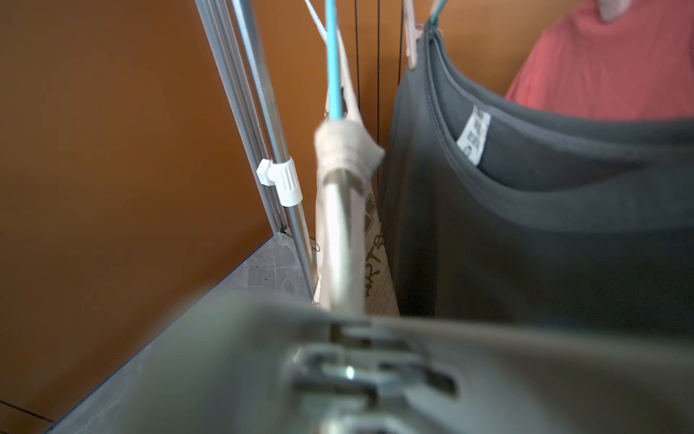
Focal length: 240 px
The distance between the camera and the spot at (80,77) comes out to 394 mm.
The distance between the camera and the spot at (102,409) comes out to 473 mm.
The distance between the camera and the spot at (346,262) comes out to 77 mm.
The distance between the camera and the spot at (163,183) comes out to 534 mm.
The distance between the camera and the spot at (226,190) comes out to 663 mm.
